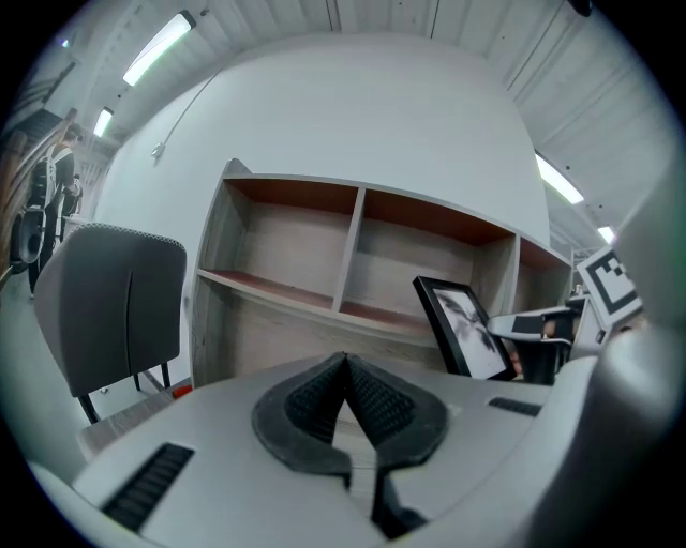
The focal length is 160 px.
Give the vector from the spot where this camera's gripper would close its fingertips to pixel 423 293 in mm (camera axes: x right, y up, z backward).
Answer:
(91, 29, -73)

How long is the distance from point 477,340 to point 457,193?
38.5 centimetres

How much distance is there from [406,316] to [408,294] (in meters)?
0.052

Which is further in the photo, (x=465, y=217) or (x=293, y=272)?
(x=293, y=272)

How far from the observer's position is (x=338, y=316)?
241 millimetres

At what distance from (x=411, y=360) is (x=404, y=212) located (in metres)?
0.340

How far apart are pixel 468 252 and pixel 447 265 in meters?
0.074

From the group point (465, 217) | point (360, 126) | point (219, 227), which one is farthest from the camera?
point (360, 126)

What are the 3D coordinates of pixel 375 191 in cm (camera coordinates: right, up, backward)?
(5.5, 13.6, -24.5)

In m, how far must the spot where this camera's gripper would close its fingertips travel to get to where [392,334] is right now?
0.270

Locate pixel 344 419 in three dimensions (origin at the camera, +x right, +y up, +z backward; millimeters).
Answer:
(7, -404, -359)

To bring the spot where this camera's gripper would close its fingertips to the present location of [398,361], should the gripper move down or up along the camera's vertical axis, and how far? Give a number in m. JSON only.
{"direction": "down", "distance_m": 0.160}

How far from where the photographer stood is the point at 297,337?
38.3 cm

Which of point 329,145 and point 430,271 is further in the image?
point 329,145

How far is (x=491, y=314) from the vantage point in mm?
249

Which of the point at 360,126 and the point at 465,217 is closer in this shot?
the point at 465,217

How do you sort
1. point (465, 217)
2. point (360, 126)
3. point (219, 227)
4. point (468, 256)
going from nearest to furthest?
point (465, 217)
point (219, 227)
point (468, 256)
point (360, 126)

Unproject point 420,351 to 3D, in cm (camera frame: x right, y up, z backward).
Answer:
(19.0, -18.9, -34.8)

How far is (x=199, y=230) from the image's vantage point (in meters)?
0.427

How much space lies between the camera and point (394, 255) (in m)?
0.366

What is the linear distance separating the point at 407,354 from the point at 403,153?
0.530 meters

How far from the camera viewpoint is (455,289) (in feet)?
0.673

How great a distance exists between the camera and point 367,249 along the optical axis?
374mm

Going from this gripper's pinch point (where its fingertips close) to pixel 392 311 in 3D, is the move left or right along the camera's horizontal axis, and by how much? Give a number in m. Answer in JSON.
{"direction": "right", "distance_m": 0.109}

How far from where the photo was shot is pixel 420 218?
302 millimetres

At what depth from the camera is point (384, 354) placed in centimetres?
35.8

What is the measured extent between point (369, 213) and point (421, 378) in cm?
33.7
